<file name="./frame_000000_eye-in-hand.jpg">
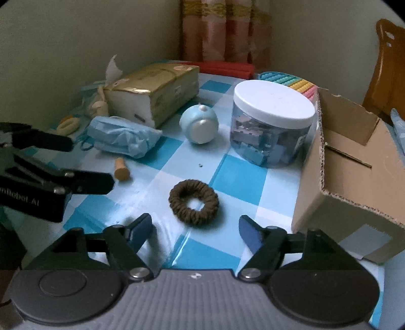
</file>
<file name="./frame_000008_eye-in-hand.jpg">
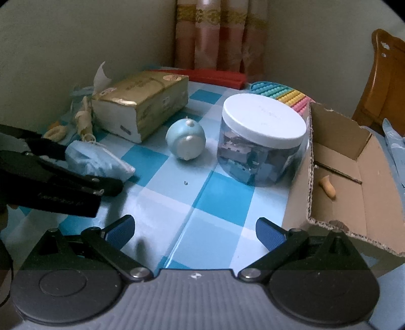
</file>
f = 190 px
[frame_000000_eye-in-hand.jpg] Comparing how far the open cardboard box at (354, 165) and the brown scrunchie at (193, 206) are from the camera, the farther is the open cardboard box.
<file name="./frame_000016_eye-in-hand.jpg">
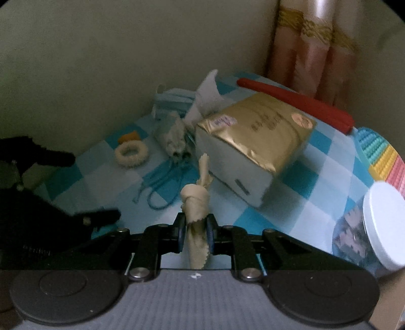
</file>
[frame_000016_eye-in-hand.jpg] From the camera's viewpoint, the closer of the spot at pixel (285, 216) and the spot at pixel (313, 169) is the spot at pixel (285, 216).
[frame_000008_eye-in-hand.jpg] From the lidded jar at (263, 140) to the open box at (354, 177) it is 19.8 cm.
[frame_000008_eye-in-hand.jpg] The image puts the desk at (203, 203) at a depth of 19.2 cm.
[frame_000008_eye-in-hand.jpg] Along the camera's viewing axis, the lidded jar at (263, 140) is 16.7 cm out.
